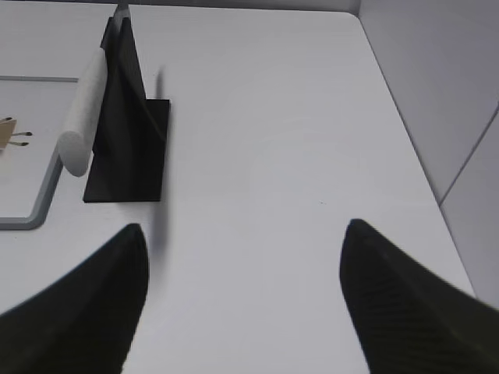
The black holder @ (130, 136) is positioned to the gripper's left.
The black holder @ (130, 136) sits 392 millimetres from the camera.
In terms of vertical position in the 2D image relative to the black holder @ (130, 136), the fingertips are further down.
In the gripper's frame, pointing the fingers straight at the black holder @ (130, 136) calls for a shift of 114 millimetres to the left and 55 millimetres down.
